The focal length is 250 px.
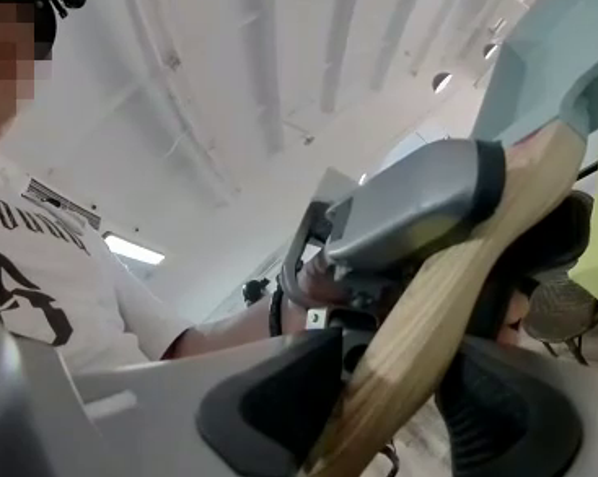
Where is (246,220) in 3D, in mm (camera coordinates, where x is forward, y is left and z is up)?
(4635, 937, 311)

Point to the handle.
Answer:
(419, 310)

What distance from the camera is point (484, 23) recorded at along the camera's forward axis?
3578 millimetres

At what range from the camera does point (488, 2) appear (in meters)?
3.11

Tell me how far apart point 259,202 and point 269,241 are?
72.6 cm

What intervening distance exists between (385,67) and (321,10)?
94.22 inches

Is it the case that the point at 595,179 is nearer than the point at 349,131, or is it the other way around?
the point at 595,179

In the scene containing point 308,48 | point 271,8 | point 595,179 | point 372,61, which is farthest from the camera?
point 372,61

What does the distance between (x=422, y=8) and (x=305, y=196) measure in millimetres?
4374

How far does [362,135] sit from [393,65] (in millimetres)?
1766

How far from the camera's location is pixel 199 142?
9.895 ft

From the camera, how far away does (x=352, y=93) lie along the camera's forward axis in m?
4.85

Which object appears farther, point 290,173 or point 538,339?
point 290,173

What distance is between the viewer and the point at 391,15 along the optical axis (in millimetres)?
3265

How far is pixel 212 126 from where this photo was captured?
10.769ft

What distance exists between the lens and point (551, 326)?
54.2 centimetres

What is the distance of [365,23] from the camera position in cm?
320.0

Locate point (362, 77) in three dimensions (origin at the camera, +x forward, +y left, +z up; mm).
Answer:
(4527, -1137, 3438)
